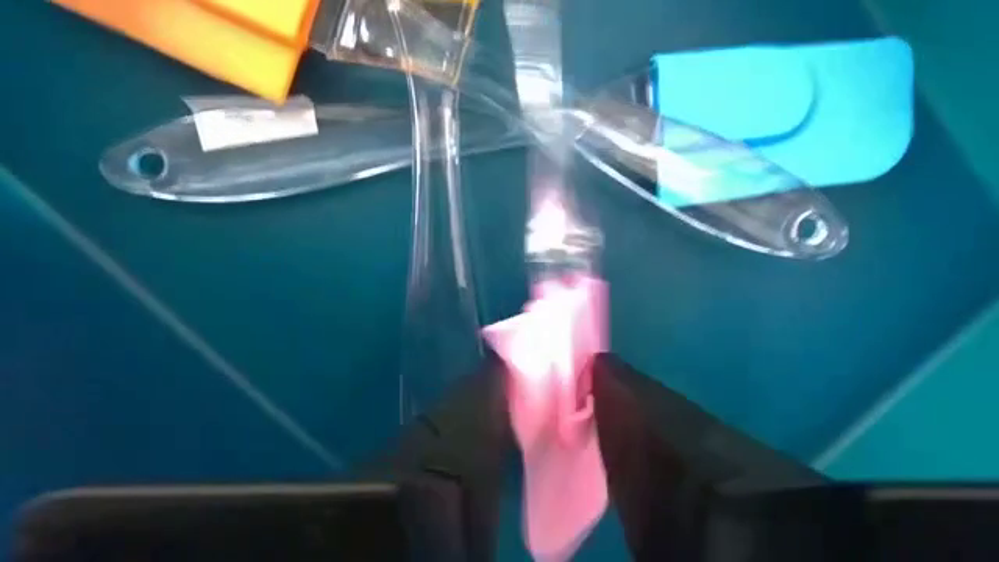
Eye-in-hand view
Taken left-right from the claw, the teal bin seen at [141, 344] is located 8.9 cm left.
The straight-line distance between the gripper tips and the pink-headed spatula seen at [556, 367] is 0.2 cm.
